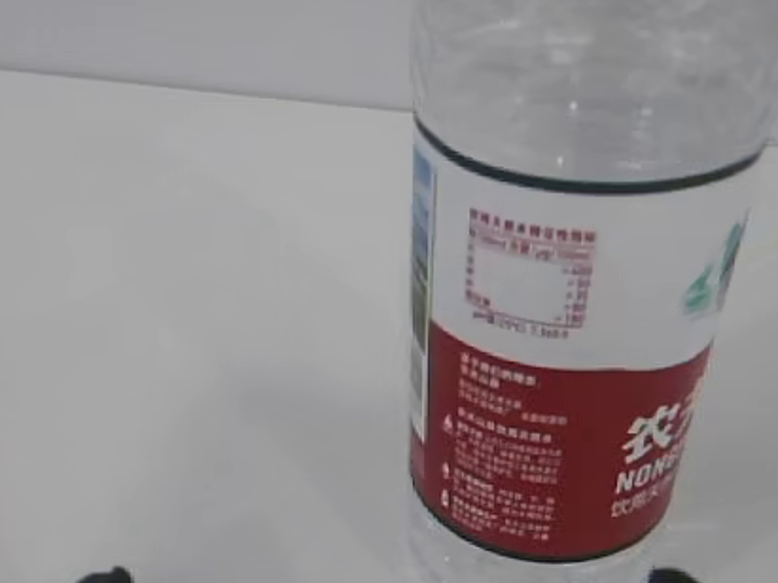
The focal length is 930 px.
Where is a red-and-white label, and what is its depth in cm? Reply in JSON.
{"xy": [565, 309], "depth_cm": 16.1}
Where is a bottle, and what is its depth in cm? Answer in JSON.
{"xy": [595, 125], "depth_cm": 14.3}
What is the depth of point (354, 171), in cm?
42.4
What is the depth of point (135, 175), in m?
0.427
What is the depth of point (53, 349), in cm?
32.8
